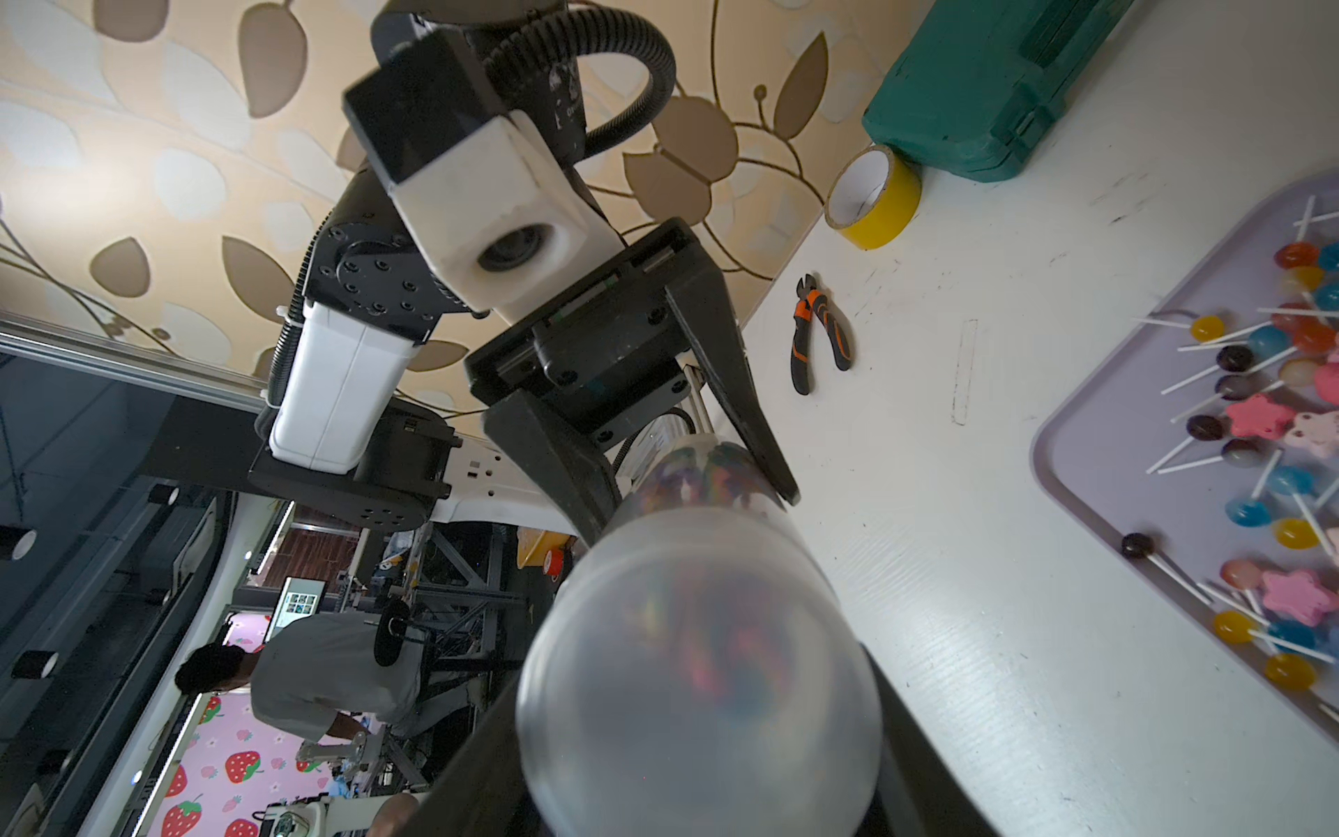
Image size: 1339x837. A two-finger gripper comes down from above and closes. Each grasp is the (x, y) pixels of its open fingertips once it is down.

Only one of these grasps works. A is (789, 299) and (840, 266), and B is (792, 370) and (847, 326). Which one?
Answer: B

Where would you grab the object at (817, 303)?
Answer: [[789, 338], [847, 300]]

